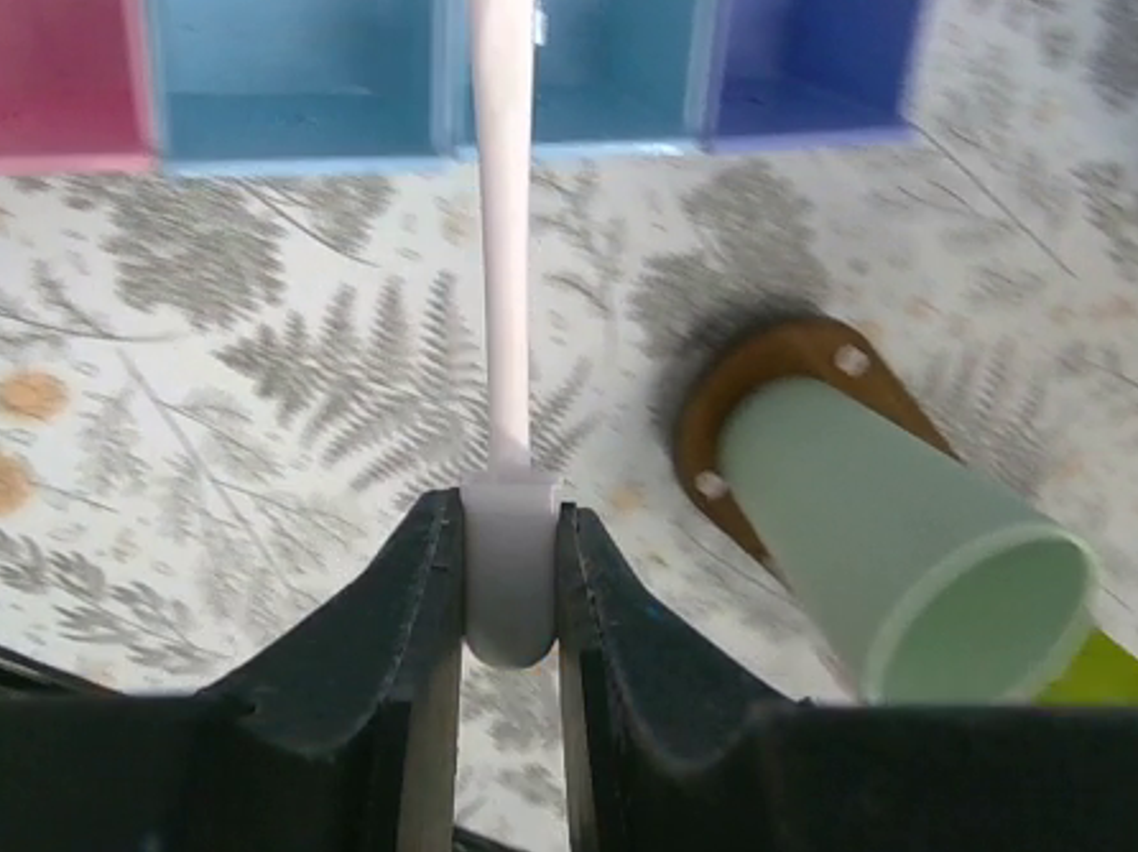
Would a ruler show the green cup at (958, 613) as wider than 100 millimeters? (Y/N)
N
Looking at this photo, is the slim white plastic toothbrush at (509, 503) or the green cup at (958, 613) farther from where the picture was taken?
the green cup
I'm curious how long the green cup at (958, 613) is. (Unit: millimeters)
141 millimeters
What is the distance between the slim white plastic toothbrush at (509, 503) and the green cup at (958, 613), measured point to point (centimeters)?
28.7 centimeters
